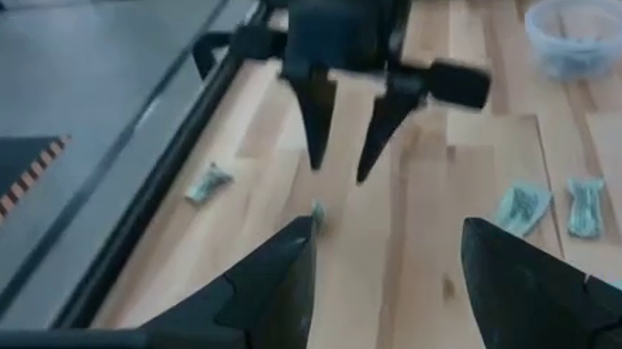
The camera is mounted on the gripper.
Question: Depth to pixel (117, 45), please. Reply in plain English.
Answer: 2.959 m.

Question: Estimate, in the real 3D scene, the distance from pixel (552, 299) to pixel (49, 106). Reply in plain English.
Answer: ~2.921 m

Question: Can you tell how far pixel (282, 345) is from the camera? Reply in plain English.
Answer: Depth: 0.076 m.

Question: What's the distance to pixel (404, 132) from the camera position? Reply in plain English.
Answer: Its depth is about 0.455 m.

Question: What's the camera's distance to pixel (552, 299)? Reply in plain English.
Answer: Roughly 0.066 m from the viewpoint.

Question: depth of pixel (282, 320)
Reply in plain English.
Answer: Roughly 0.075 m.

